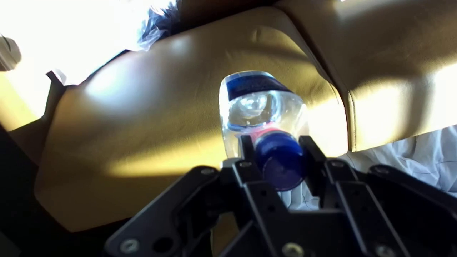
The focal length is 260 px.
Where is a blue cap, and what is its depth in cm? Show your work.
Position in the image: (278, 149)
Opposite edges: (268, 133), (294, 187)
Apparent span = sqrt((294 - 268)**2 + (187 - 133)**2) = 60 px
Actual span ~ 3.5 cm
Distance from the camera = focal length * actual span / apparent span = 260 * 3.5 / 60 = 15.2 cm
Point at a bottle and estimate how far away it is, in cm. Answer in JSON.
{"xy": [262, 110], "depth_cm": 17.9}
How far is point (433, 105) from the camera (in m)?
0.470
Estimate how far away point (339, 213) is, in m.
0.096
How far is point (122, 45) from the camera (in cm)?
65.2
